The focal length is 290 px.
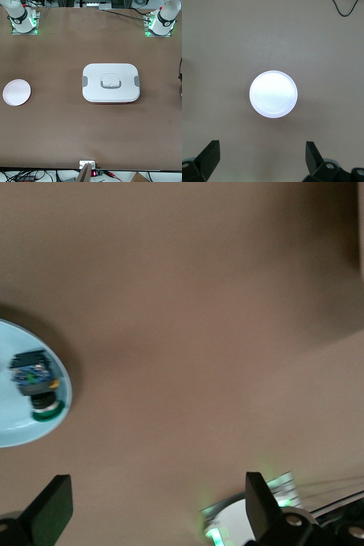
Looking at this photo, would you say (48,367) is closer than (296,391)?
Yes

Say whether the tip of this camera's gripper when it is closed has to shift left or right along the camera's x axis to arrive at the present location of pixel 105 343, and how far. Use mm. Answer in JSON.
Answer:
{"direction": "left", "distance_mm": 76}

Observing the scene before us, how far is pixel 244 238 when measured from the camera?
0.305 meters

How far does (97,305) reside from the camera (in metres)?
0.313

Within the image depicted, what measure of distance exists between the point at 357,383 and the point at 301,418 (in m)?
0.103

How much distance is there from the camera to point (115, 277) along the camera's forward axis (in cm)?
30.0

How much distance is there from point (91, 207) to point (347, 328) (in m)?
0.349

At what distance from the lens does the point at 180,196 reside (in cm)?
27.1

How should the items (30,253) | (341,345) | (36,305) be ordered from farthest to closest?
(341,345) → (36,305) → (30,253)

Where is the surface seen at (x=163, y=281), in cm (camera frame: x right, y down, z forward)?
(-2.0, -8.7, 31.3)

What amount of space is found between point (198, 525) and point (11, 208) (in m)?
0.636

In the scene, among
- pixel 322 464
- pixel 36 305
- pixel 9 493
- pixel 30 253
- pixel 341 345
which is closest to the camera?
pixel 30 253

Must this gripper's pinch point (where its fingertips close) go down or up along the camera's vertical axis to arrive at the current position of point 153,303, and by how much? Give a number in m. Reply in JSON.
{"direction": "up", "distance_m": 0.131}

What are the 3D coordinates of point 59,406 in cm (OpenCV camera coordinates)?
(-14.7, 5.0, 34.9)

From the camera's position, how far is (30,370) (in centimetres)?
30.7

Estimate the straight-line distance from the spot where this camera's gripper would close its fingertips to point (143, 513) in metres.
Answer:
0.451

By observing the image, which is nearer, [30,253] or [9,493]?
[30,253]

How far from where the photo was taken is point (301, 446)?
537 mm

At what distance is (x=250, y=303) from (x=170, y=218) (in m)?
0.133

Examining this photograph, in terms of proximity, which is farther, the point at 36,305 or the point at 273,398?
the point at 273,398

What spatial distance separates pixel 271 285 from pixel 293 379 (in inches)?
6.27

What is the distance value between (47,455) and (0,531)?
1.163 ft

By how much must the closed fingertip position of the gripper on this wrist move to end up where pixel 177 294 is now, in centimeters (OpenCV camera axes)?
(0.7, -14.0, 16.1)

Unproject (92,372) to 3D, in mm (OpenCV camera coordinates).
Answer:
(-109, 11, 358)

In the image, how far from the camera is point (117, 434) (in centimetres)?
42.4

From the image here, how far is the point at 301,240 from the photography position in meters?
0.319

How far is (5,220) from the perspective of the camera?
0.833 ft
